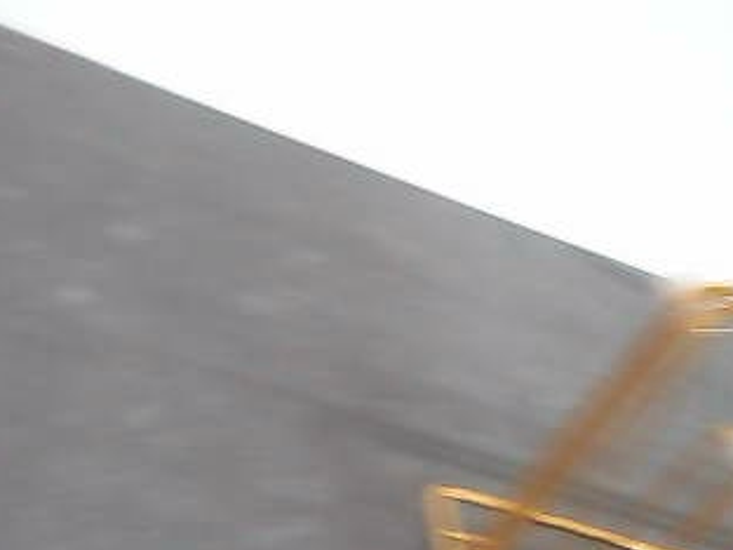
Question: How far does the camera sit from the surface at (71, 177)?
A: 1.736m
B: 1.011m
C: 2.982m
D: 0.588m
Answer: D

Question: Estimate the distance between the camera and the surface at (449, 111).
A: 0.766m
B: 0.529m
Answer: A

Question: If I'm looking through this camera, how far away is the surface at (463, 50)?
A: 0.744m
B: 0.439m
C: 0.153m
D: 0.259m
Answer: A

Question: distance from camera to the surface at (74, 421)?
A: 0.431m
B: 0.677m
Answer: A

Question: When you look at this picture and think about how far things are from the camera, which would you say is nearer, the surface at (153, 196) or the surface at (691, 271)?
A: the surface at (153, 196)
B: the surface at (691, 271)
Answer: A

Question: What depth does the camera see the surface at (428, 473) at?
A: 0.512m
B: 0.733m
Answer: A

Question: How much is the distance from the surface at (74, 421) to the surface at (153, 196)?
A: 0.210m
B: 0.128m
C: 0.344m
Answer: A

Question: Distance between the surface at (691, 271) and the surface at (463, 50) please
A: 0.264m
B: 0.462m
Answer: A

